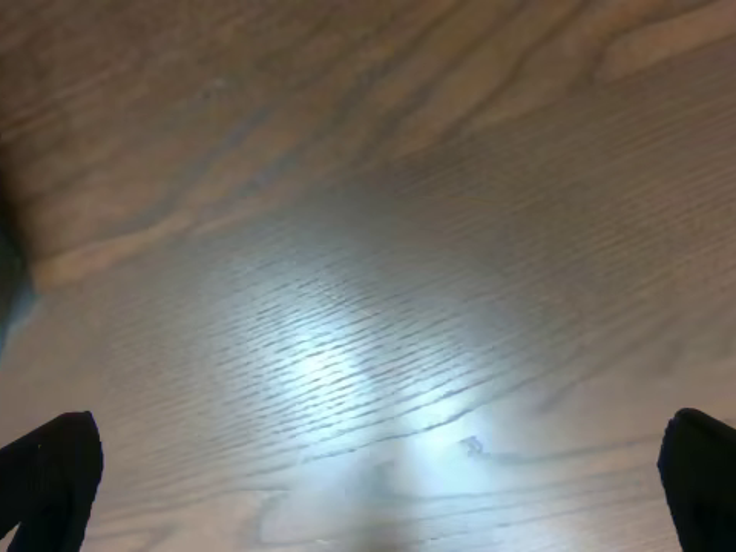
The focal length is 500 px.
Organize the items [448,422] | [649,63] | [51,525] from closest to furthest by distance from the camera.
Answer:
[51,525]
[649,63]
[448,422]

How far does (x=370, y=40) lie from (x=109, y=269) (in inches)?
7.38

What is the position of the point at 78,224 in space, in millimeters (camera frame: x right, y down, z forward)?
(-156, -28, 275)

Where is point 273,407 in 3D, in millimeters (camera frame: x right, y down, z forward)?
(-58, 82, 313)

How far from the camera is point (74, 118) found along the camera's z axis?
0.254 meters

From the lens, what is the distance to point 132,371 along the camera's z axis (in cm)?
30.8

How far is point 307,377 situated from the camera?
304mm

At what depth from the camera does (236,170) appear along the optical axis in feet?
0.853

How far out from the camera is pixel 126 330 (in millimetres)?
298

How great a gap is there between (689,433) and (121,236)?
0.276 metres

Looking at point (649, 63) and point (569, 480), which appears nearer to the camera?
point (649, 63)

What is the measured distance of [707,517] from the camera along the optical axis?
0.079 meters

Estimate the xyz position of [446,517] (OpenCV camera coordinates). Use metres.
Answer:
(0.055, 0.167, 0.342)

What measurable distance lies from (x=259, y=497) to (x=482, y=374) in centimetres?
17.5

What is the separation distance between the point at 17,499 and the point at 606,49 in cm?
26.6

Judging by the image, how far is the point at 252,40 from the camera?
0.237 meters

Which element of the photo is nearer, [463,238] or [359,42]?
[359,42]

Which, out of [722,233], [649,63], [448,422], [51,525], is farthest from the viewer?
[448,422]

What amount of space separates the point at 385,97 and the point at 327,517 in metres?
0.277

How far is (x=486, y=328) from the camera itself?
0.941ft

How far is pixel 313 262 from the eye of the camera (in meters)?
0.277

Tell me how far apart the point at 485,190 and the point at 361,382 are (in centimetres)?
13.5

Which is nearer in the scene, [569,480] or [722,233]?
[722,233]
